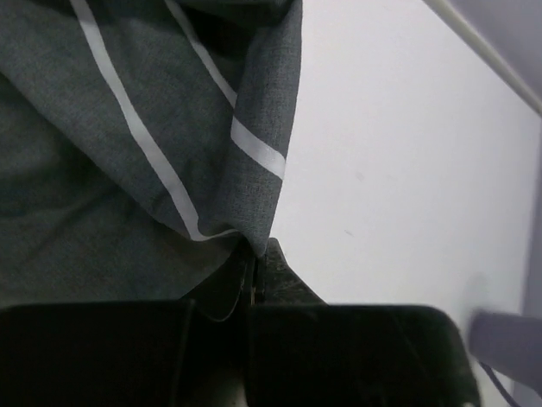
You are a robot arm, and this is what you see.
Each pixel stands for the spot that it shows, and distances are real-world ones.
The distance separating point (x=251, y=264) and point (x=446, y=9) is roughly 0.41 m.
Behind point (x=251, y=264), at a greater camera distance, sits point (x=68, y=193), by 0.05 m.
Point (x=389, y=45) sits 0.31 m from the camera.
